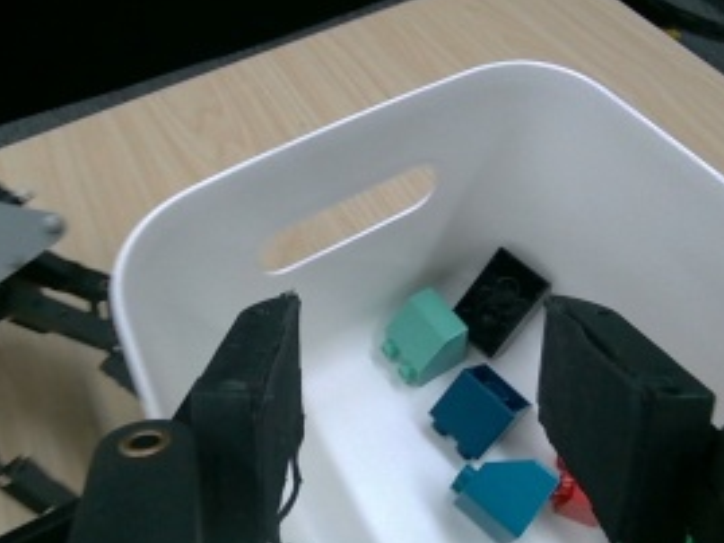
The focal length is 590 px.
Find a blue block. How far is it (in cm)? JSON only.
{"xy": [480, 404], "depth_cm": 26.7}
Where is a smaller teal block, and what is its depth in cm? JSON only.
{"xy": [423, 342], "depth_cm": 28.7}
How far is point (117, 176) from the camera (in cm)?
39.2
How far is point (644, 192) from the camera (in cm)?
21.1
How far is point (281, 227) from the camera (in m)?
0.220
